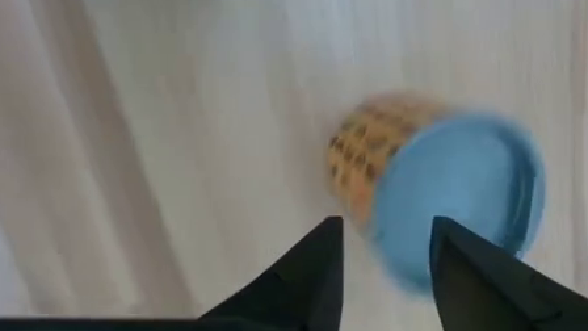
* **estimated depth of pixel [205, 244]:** 0.23 m
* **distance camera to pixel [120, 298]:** 0.22 m
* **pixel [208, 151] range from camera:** 0.21 m
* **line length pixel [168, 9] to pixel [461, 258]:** 0.17 m
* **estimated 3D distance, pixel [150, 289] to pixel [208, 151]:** 0.08 m
